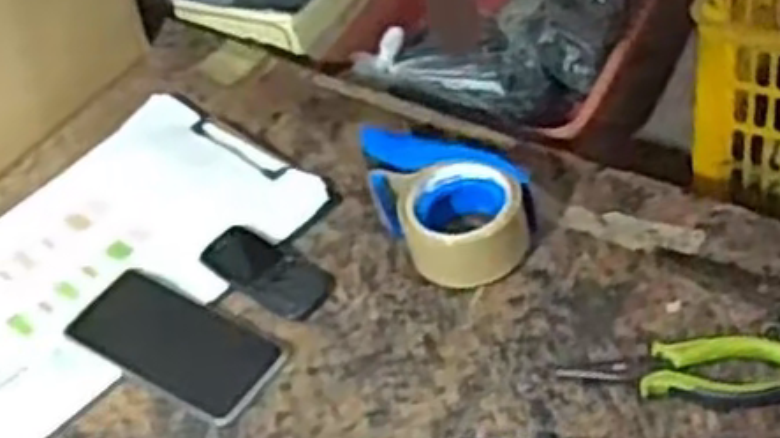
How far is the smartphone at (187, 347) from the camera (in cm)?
87.5
